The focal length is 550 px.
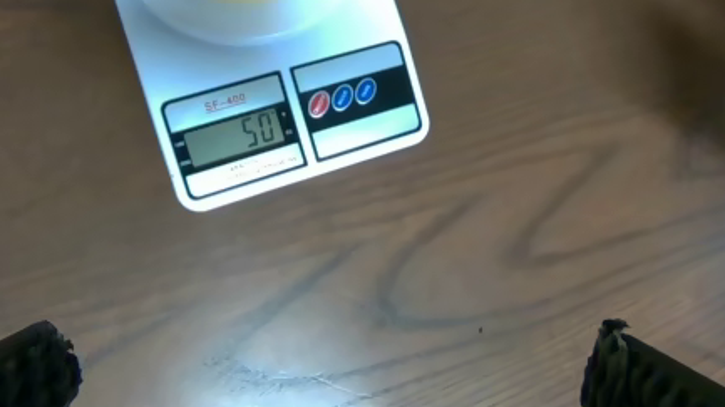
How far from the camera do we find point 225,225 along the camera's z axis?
0.311m

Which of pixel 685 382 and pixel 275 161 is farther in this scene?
pixel 275 161

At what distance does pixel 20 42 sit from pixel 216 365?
0.211 meters

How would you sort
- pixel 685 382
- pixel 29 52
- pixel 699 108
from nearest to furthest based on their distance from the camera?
1. pixel 685 382
2. pixel 29 52
3. pixel 699 108

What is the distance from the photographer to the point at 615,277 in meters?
0.373

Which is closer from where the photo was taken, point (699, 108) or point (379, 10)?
point (379, 10)

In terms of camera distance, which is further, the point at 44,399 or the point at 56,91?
the point at 56,91

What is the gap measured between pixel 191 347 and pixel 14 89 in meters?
0.173

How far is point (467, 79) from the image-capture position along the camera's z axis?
0.352 meters

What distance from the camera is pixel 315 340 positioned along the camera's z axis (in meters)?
0.321

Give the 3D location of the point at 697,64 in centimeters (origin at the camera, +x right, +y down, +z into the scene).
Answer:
(24.2, -10.1, 39.8)

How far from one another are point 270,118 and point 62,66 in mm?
120

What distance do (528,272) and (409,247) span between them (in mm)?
82

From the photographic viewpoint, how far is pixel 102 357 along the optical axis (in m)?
0.292

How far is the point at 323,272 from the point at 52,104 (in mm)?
180

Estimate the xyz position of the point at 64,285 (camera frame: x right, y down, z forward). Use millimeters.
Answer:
(-161, 44, 288)

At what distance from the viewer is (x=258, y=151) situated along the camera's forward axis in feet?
0.985

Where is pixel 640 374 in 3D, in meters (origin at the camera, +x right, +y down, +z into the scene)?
(0.043, 0.026, 0.087)

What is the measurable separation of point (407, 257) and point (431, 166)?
0.191 feet

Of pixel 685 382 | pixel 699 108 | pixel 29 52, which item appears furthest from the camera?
pixel 699 108

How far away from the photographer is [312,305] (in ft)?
1.055

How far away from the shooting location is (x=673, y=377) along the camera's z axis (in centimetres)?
8.0

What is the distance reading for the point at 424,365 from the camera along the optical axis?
33.7cm
